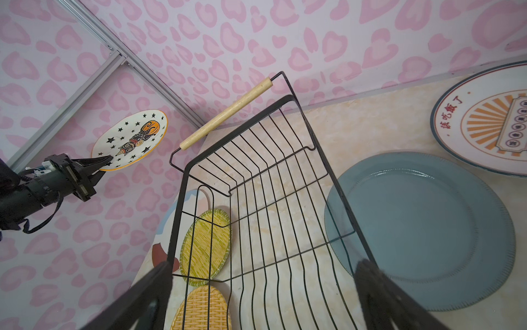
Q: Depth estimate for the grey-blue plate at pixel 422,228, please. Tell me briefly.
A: I'd estimate 0.276 m.
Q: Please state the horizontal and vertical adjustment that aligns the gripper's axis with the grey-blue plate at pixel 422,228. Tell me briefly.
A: It's 0.243 m right and 0.115 m down.
